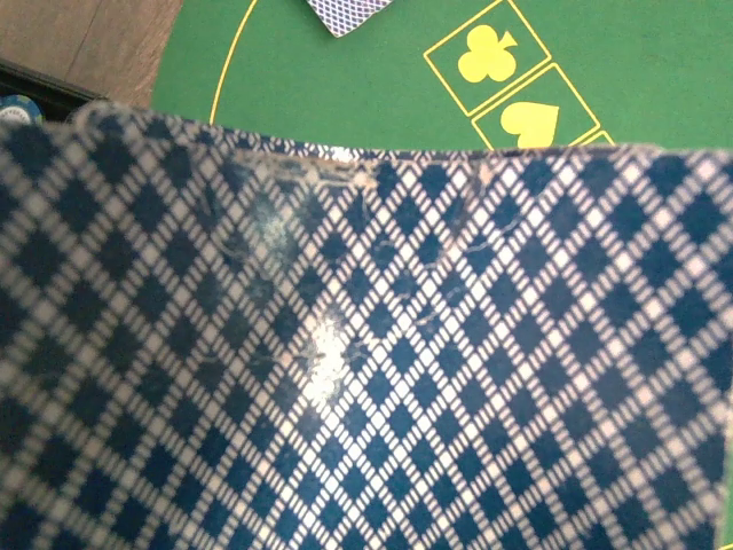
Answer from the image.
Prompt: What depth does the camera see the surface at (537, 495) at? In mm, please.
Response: 37

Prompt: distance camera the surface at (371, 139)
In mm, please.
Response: 248

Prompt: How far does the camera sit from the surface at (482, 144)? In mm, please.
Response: 244

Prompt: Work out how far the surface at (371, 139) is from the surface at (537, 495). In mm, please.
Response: 232

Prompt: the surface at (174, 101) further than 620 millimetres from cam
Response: No

